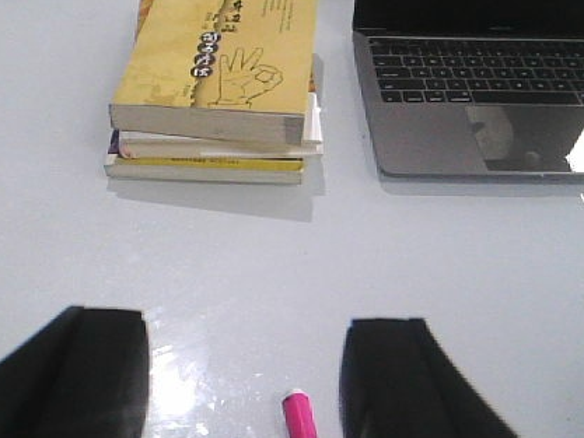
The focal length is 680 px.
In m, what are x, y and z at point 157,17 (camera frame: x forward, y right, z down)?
(0.581, -0.115, -0.173)

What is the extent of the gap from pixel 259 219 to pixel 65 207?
0.15 m

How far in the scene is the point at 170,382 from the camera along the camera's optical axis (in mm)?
413

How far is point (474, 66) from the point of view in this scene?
0.65 meters

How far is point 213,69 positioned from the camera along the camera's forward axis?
52.8cm

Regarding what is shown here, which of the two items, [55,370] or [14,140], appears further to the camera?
[14,140]

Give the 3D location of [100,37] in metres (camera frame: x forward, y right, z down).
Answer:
(0.667, -0.189, -0.180)

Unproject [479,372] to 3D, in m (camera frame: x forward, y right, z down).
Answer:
(0.435, 0.115, 0.095)

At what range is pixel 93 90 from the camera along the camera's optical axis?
0.61 m

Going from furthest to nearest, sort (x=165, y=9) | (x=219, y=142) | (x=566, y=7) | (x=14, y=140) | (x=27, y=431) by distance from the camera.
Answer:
(x=566, y=7)
(x=165, y=9)
(x=14, y=140)
(x=219, y=142)
(x=27, y=431)

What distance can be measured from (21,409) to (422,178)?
0.49 m

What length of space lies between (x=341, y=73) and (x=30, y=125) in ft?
0.94

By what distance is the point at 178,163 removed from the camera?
52.5cm

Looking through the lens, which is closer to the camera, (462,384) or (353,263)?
(462,384)

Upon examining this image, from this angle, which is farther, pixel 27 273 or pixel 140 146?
pixel 140 146

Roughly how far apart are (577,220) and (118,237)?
342 mm

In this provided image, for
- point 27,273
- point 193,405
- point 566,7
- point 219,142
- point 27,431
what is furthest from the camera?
point 566,7

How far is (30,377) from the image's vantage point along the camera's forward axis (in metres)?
0.09

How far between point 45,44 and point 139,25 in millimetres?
107

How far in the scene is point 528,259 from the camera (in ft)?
1.65

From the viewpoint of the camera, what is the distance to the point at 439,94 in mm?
621

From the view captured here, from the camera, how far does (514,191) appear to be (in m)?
0.55

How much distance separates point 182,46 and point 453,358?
0.32 metres
